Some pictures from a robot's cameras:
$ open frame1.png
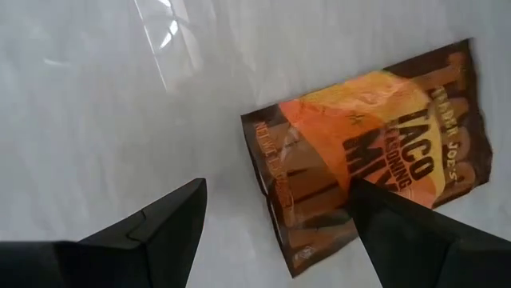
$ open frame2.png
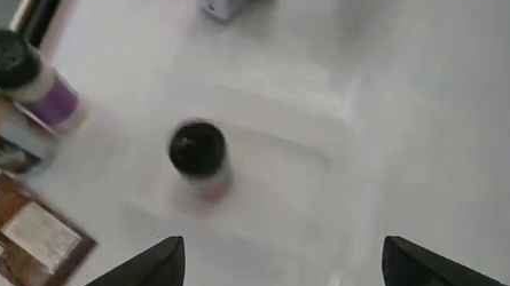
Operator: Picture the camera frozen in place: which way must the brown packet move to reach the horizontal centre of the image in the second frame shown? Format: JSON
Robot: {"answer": "right"}
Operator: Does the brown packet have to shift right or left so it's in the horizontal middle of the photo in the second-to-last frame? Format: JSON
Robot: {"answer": "left"}
